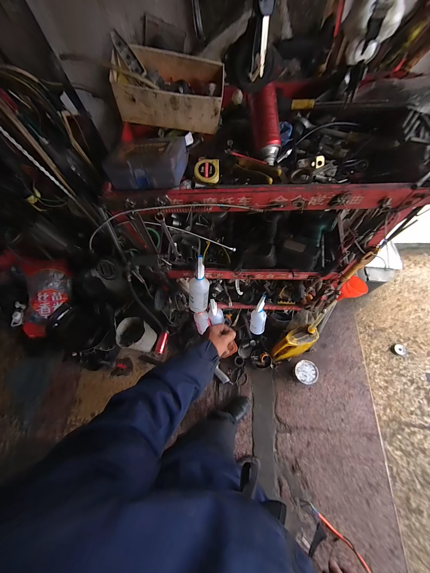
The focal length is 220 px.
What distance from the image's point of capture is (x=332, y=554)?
1.001 m

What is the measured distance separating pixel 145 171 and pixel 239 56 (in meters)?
0.252

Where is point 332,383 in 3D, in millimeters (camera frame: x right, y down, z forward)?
(678, 561, 1272)

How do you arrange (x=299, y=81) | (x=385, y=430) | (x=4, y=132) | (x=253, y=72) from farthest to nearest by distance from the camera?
(x=385, y=430), (x=299, y=81), (x=4, y=132), (x=253, y=72)

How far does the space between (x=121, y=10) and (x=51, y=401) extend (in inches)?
70.99

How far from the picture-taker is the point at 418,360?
4.195 feet

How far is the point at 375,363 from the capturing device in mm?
1294

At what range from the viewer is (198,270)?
2.310 feet

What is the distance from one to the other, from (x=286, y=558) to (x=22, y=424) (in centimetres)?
178.1

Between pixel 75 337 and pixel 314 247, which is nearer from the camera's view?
pixel 314 247

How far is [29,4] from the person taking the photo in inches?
19.73

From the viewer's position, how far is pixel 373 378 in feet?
4.152

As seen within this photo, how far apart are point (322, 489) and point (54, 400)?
1610 mm

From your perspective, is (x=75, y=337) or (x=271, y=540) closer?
(x=271, y=540)

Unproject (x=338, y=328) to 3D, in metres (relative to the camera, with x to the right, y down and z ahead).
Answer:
(0.773, 0.261, 1.383)

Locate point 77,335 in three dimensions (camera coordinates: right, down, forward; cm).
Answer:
(-88.1, 31.7, 141.5)

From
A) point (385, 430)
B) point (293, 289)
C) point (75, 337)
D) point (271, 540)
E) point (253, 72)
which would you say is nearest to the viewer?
point (271, 540)

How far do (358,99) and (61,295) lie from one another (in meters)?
1.623

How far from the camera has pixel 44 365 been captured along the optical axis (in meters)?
1.438

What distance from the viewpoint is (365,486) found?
110.4 cm

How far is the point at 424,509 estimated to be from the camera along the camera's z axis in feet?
3.448

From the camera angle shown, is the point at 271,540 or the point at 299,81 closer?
the point at 271,540

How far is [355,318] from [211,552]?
151.4cm
